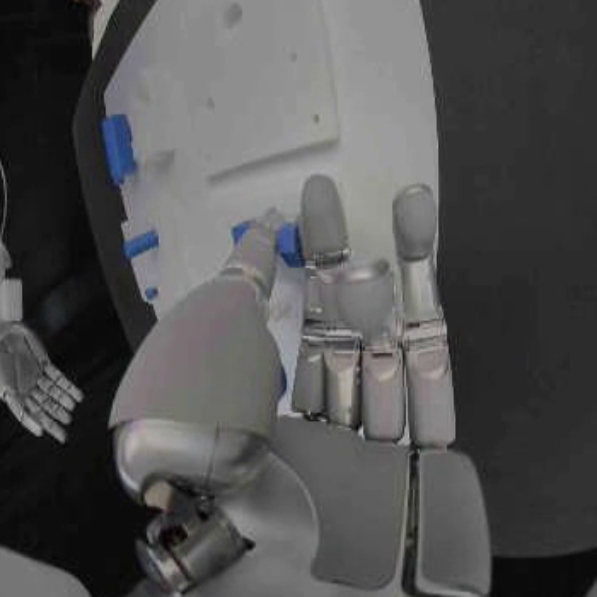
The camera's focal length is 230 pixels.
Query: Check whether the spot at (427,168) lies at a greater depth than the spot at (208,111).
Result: No
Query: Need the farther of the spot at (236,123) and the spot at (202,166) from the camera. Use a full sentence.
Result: Of the spot at (236,123) and the spot at (202,166), the more remote from the camera is the spot at (202,166).
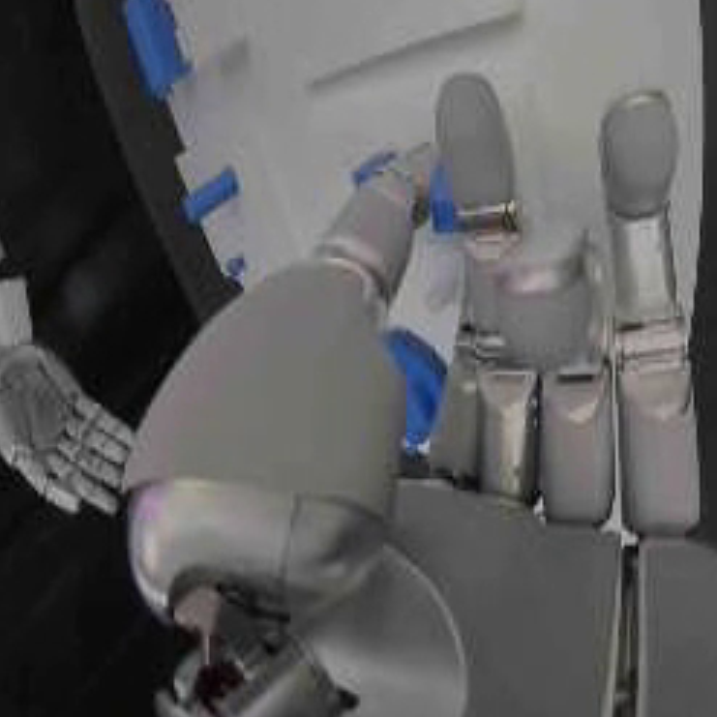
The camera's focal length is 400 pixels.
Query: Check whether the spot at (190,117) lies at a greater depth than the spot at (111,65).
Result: No
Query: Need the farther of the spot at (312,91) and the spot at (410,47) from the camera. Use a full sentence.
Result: Of the spot at (312,91) and the spot at (410,47), the more remote from the camera is the spot at (312,91).
